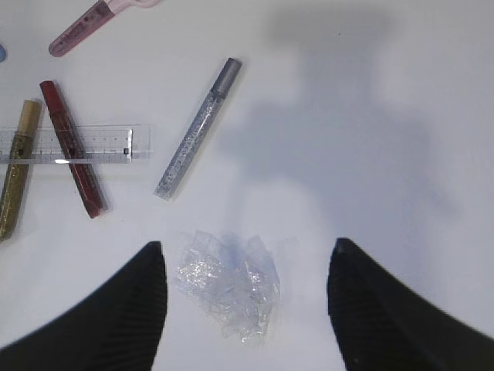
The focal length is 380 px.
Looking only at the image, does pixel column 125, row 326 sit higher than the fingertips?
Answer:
No
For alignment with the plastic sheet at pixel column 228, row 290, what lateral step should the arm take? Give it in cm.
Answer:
Left by 1.1 cm
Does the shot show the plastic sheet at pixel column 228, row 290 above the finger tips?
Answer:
No
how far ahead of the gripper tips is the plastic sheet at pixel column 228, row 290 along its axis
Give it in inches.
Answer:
5.5 in
